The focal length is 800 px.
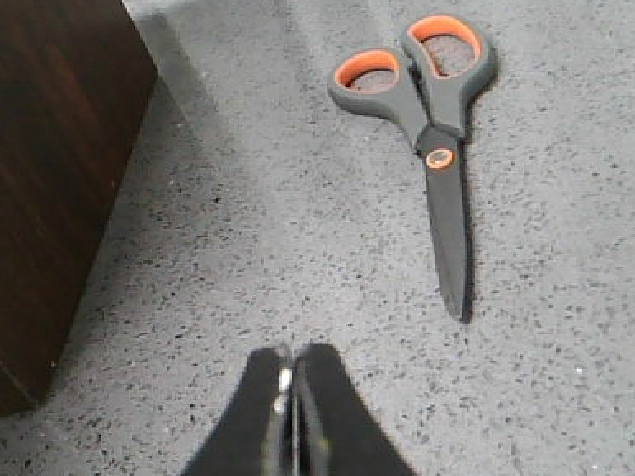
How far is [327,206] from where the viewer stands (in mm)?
347

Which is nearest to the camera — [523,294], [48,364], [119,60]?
[523,294]

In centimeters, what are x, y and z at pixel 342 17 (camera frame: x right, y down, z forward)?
(1.5, -13.3, 48.0)

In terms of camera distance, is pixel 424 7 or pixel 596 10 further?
pixel 424 7

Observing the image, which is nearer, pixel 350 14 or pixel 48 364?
pixel 48 364

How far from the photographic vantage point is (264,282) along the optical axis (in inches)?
12.76

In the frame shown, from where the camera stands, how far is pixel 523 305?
0.891 feet

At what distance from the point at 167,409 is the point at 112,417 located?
0.073 ft

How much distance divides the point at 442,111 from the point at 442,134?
0.051 ft

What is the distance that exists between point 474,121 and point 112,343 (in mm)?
181

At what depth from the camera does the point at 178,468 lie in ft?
0.89

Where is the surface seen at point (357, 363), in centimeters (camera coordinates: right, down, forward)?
(1.3, 4.2, 27.7)

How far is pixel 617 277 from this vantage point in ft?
0.88

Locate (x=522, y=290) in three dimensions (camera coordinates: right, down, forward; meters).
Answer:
(0.069, 0.018, 0.277)

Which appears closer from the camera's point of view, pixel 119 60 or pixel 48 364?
pixel 48 364

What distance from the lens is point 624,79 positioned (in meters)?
0.34

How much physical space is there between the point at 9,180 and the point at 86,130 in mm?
80

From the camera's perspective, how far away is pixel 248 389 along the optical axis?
0.10 metres

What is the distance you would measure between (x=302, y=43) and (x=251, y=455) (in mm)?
411

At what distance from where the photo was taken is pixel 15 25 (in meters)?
0.34

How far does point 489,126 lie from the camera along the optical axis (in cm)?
35.0

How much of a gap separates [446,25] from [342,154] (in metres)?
0.10

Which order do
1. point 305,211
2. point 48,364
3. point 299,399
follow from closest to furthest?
point 299,399 → point 48,364 → point 305,211
